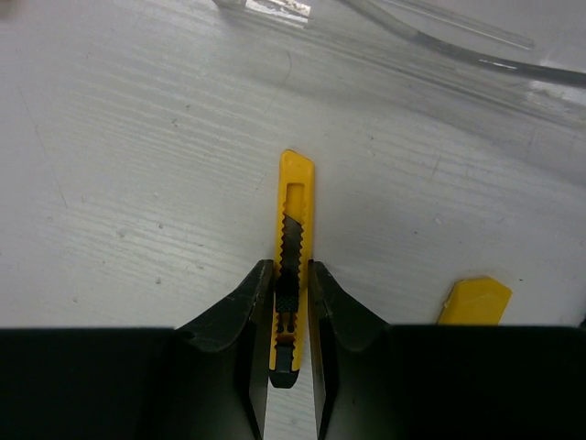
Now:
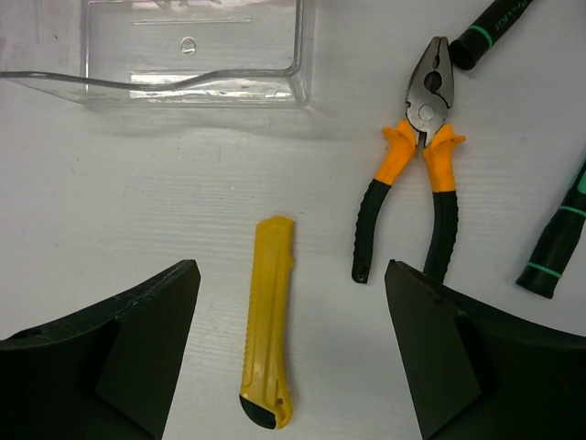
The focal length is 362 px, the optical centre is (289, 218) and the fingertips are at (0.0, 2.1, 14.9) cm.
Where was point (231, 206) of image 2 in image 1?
[424, 247]
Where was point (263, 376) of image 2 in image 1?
out of view
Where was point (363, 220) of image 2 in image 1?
out of view
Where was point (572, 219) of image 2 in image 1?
out of view
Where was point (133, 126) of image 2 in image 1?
[303, 75]
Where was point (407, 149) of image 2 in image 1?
out of view
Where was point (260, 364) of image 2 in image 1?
out of view
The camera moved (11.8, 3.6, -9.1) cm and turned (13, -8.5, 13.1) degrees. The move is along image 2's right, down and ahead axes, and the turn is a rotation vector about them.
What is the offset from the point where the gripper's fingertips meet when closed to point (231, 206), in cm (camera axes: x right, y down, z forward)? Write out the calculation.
Same point in image 1: (424, 247)
Lens distortion: small
Corrected for the turn = (424, 247) rotated by (-13, 8.5, -13.1) degrees = (509, 295)
Disparity in x = 509 − 231 = 278 px
Pixels from centre = 509 − 289 = 220 px
Depth = (focal length × move right − pixels from centre × move ahead) / disparity = (362 × 11.8 − 220 × (-9.1)) / 278 = (4271.6 − (-2002)) / 278 = 6273.6 / 278 = 22.6 cm
Right of the camera = (x − centre x) × depth / focal length = (231 − 289) × 22.6 / 362 = -3.6 cm
Down from the camera = (y − centre y) × depth / focal length = (206 − 218) × 22.6 / 362 = -0.7 cm
From the fingertips = (right, down, depth) − fingertips = (-3.6, -0.7, 22.6) − (0.0, 2.1, 14.9) = (-3.6, -2.8, 7.7) cm
Between the fingers? no
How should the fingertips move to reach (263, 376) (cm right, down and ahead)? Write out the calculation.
Same point in image 1: out of view, so can't triangulate
Depth by eye ≈ 21.5 cm
Right of the camera = (x − centre x) × depth / focal length = (263 − 289) × 21.5 / 362 = -1.5 cm
Down from the camera = (y − centre y) × depth / focal length = (376 − 218) × 21.5 / 362 = 9.4 cm
From the fingertips = (right, down, depth) − fingertips = (-1.5, 9.4, 21.5) − (0.0, 2.1, 14.9) = (-1.5, 7.3, 6.6) cm
Between the fingers? no
